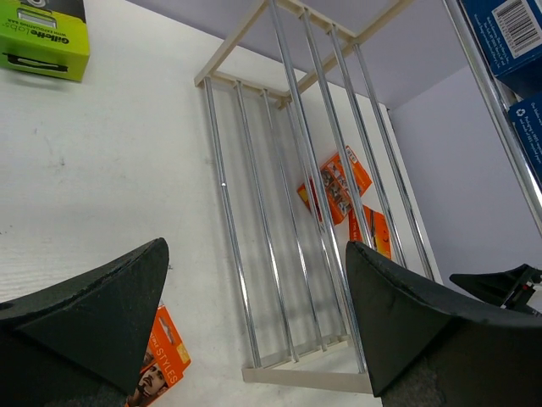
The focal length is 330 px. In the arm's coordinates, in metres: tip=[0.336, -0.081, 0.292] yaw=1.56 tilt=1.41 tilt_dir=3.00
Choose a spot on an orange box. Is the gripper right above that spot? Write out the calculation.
Orange box: pixel (166, 359)
Going straight down, the gripper lands at: (104, 318)
Offset right in the image ≈ 0.064 m
Offset up in the image ≈ -0.037 m
Image right, in the arm's axes = (cos(yaw), sin(yaw)) = (cos(1.56), sin(1.56)) = (0.011, 1.000)
Image up, in the arm's axes = (-sin(yaw), cos(yaw)) = (-1.000, 0.011)
Move = offset right × image right + offset up × image up = 0.064 × (0.011, 1.000) + (-0.037) × (-1.000, 0.011) = (0.038, 0.064) m
Target = tip + move = (0.336, -0.081) + (0.038, 0.064) = (0.374, -0.017) m
Length of the move = √(0.038² + 0.064²) = 0.074 m
Lined up (within 0.02 m)? 0.074 ≥ 0.02, so no
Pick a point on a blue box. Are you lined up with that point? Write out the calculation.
Blue box: pixel (506, 25)
Going straight down, the gripper lands at: (104, 318)
Offset right in the image ≈ 0.120 m
Offset up in the image ≈ 0.149 m
Image right, in the arm's axes = (cos(yaw), sin(yaw)) = (cos(1.56), sin(1.56)) = (0.011, 1.000)
Image up, in the arm's axes = (-sin(yaw), cos(yaw)) = (-1.000, 0.011)
Move = offset right × image right + offset up × image up = 0.120 × (0.011, 1.000) + 0.149 × (-1.000, 0.011) = (-0.148, 0.122) m
Target = tip + move = (0.336, -0.081) + (-0.148, 0.122) = (0.188, 0.041) m
Length of the move = √((-0.148)² + 0.122²) = 0.192 m
Lined up (within 0.02 m)? 0.192 ≥ 0.02, so no
